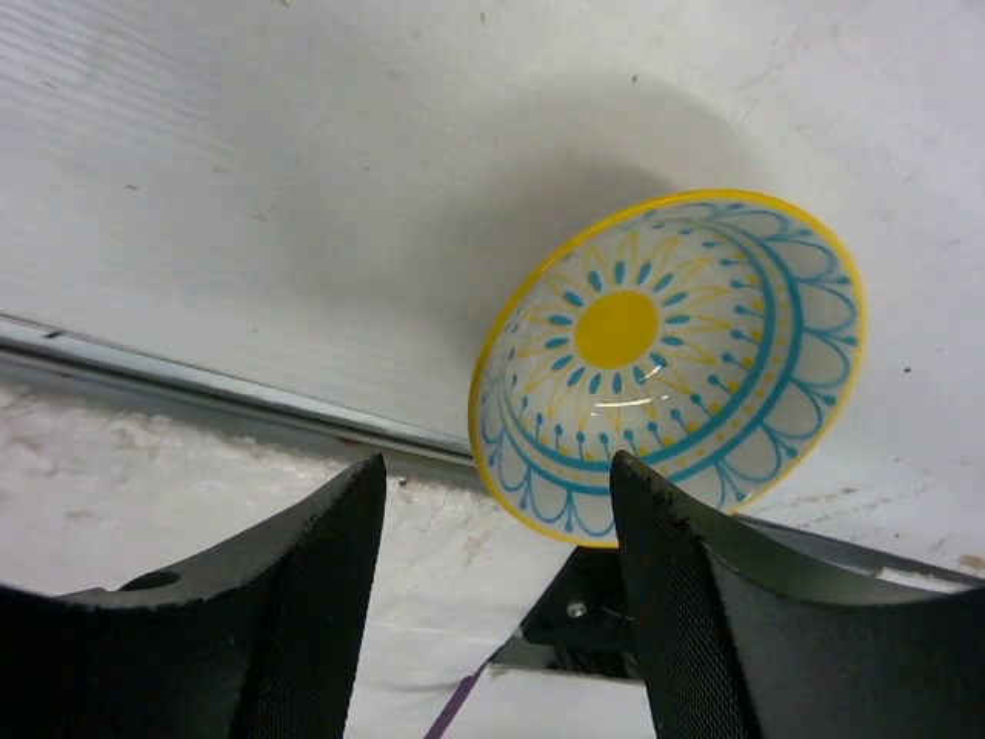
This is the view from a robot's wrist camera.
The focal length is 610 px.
The lateral move that lines the hand up with the floral bowl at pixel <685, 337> is 64 millimeters right.
To be level with the floral bowl, the gripper must still advance 64 millimeters.
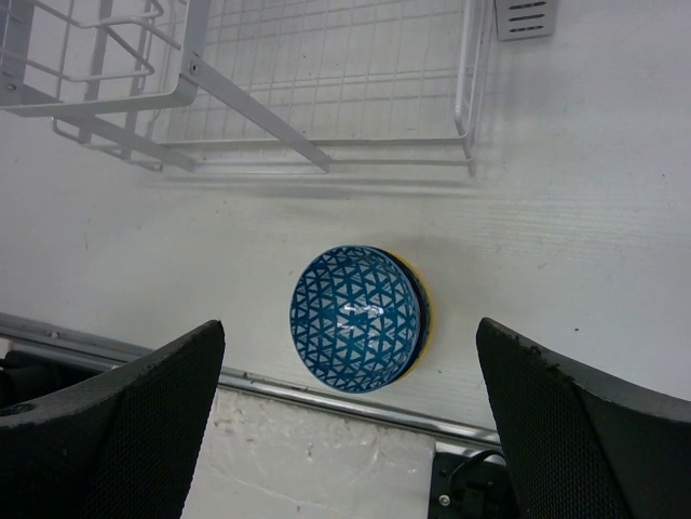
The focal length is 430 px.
The lateral move that lines the hand up with the blue bowl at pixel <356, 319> is 4 millimeters right.
To be level with the blue bowl, the gripper must still advance 128 millimeters.
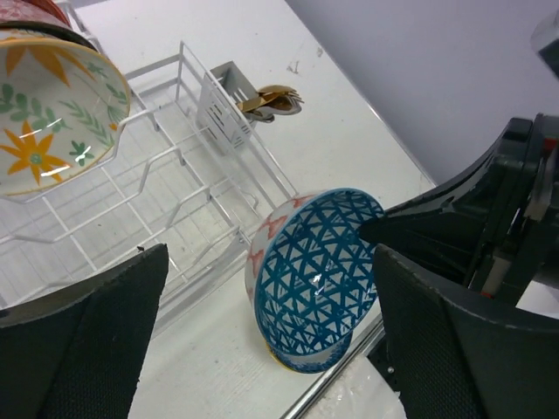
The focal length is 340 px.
The lateral move that lines the hand up with the floral bowl at pixel <65, 96> is 154 millimeters left.
To be level with the blue mosaic bowl at pixel <315, 291>, the gripper must still advance 50 millimeters.
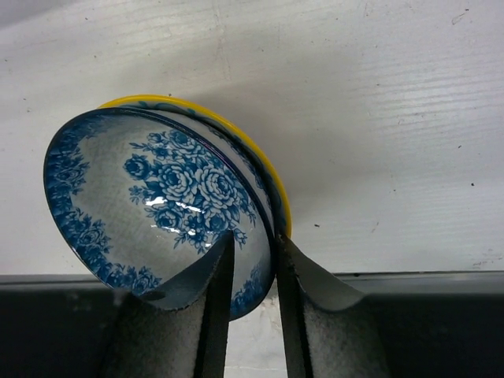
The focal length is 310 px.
The lateral move that lines the hand up with the blue-floral bowl at pixel <146, 187> is 59 millimeters left.
To be level with the blue-floral bowl at pixel <146, 187>, the gripper must still advance 27 millimeters.
